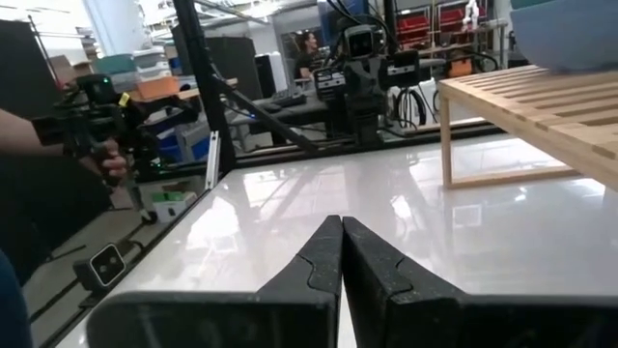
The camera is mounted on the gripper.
> How far is point (274, 72) located from point (379, 131) (centimeters)? Leave out the unit.
116.3
> How far is point (603, 170) located from point (381, 116) (centimeters)? Leave out the unit.
68.7
> How far is point (377, 230) located from point (379, 254) (centimeters)? Leave out the unit.
37.3
> What's the distance from my viewpoint to point (377, 230) (centimeters)? Leave out the unit.
43.7
